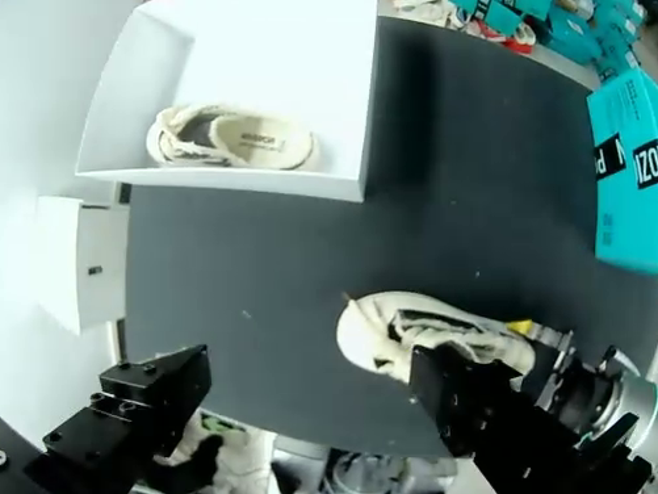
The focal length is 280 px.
Question: the depth at the shoe at (432,333) in centimetres? Just the number.
Answer: 26

Question: Would you say the spot at (368,346) or the spot at (385,405) is farther from the camera?
Answer: spot at (385,405)

Question: Where along the depth axis is the spot at (355,394), counting from the camera in centimetres? Just the number.
Answer: 35

